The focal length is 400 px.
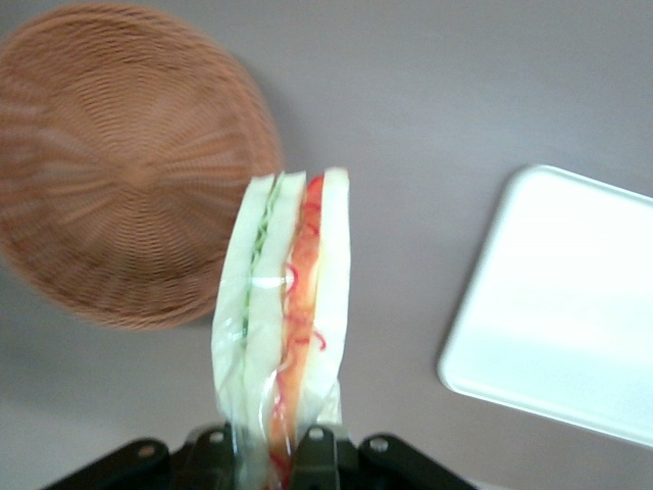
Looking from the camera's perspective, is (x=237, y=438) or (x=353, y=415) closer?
(x=237, y=438)

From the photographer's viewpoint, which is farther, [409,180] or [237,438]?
[409,180]

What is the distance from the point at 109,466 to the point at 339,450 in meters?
0.059

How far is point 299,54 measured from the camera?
0.382 meters

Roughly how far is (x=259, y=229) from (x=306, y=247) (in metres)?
0.020

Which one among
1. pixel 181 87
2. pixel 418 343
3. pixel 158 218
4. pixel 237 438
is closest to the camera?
pixel 237 438

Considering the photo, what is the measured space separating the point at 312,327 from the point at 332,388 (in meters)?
0.020

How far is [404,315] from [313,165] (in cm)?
18.9

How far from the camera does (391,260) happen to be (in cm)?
42.3

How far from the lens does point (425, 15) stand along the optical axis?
1.224 feet

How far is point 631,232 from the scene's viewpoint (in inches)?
16.16

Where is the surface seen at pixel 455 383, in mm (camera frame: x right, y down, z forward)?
(144, 151, 449)

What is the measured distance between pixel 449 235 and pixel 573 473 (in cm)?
33.3

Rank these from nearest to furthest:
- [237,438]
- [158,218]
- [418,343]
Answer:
1. [237,438]
2. [158,218]
3. [418,343]

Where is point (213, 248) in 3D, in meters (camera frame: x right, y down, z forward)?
(-0.120, -0.002, 0.411)

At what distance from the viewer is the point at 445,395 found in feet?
1.488

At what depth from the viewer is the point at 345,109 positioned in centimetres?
39.2

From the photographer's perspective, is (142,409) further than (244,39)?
Yes

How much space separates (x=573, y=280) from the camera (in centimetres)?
42.2

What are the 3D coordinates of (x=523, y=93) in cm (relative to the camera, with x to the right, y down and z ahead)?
(19.1, -15.4, 38.5)

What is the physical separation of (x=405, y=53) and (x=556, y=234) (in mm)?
241

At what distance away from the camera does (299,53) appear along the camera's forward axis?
0.382m

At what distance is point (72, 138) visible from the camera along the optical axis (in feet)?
1.292
